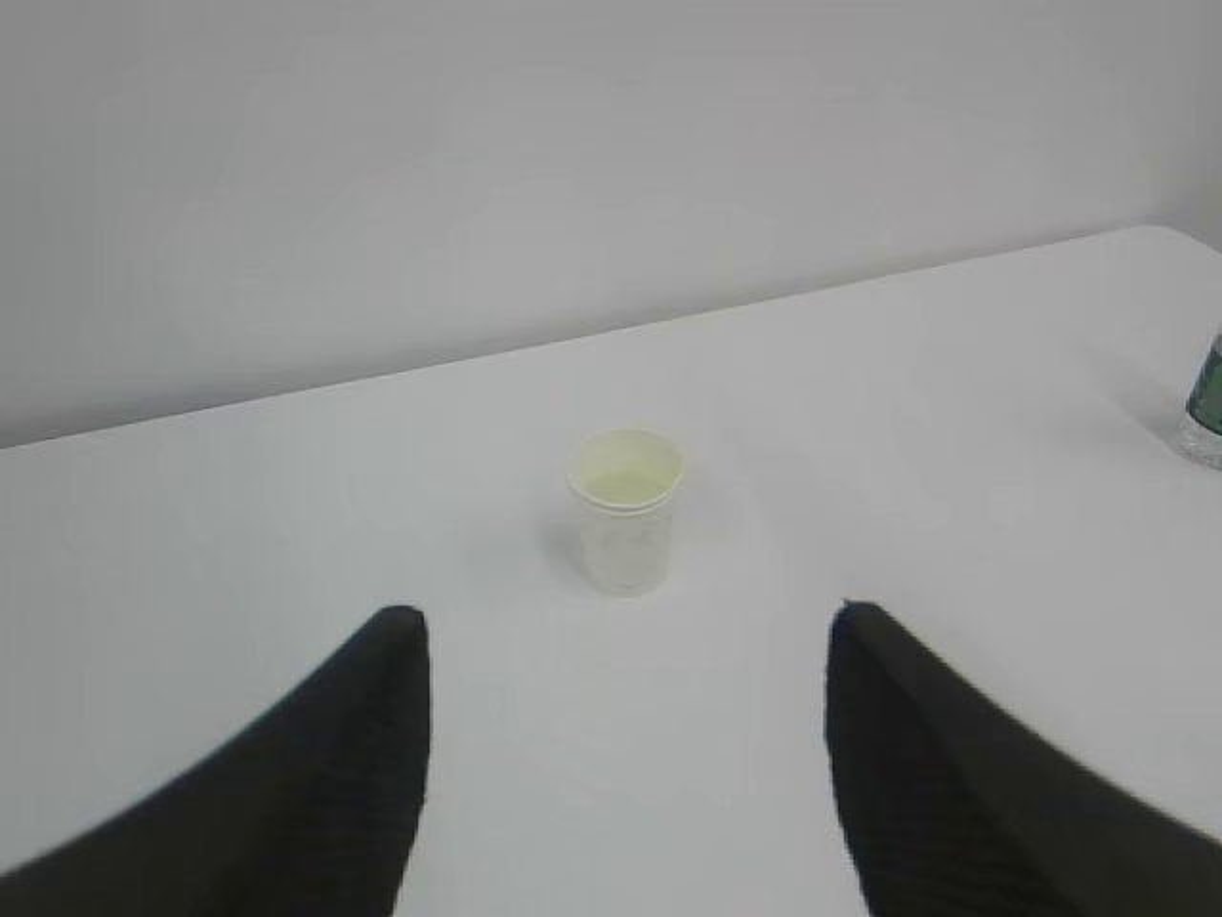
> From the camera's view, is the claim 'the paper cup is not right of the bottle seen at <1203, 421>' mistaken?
no
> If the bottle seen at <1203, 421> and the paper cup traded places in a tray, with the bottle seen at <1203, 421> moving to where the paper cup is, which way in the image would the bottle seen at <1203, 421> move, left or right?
left
